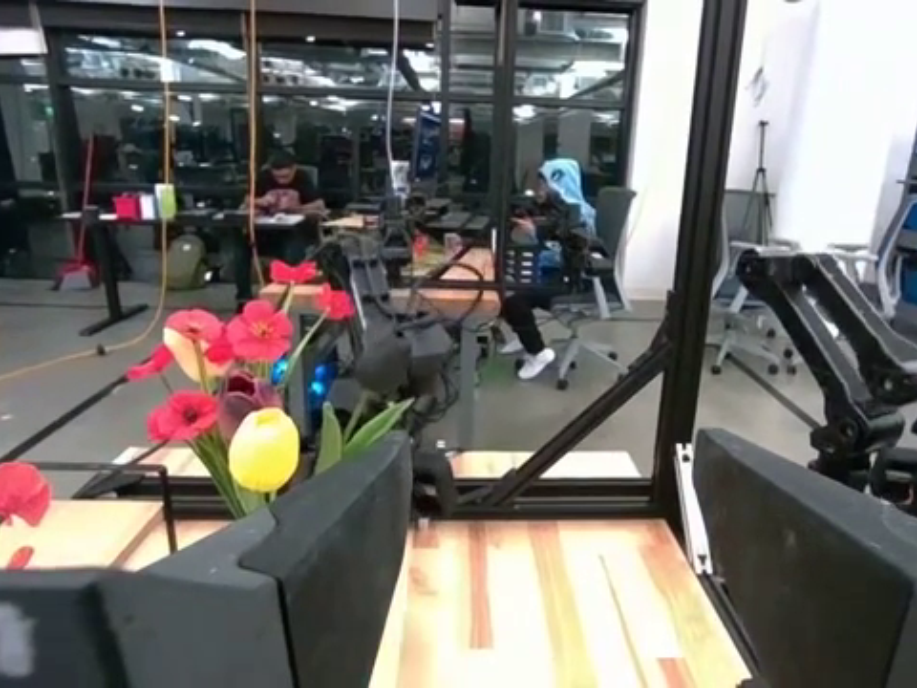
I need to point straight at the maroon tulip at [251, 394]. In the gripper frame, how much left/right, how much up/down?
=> Left 214 millimetres; down 149 millimetres.
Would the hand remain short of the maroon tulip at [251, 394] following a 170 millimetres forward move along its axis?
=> Yes.
